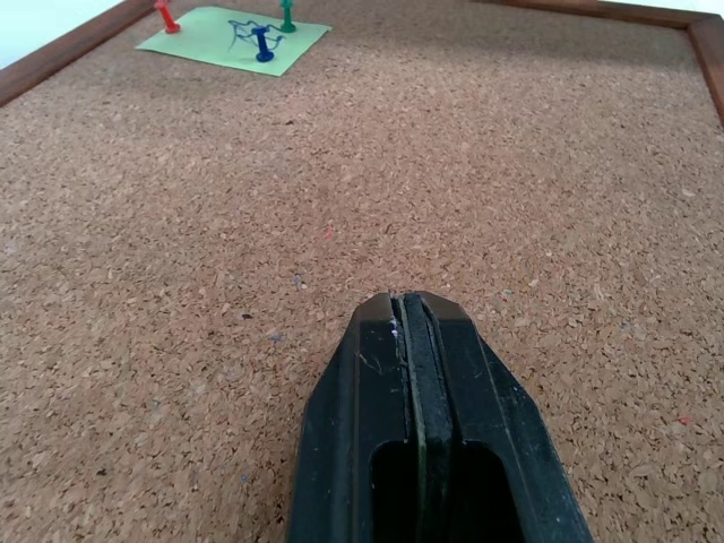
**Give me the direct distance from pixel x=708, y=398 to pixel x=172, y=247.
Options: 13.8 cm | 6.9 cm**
13.8 cm

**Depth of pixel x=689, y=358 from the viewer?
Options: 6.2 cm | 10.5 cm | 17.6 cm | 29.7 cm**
10.5 cm

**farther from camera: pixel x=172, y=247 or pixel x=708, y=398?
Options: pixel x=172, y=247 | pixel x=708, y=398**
pixel x=172, y=247

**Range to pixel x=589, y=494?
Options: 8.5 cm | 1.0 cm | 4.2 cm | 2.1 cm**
8.5 cm

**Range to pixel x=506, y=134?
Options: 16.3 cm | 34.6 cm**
16.3 cm

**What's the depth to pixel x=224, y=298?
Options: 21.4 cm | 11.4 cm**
11.4 cm

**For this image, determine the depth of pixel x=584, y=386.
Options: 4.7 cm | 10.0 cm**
10.0 cm

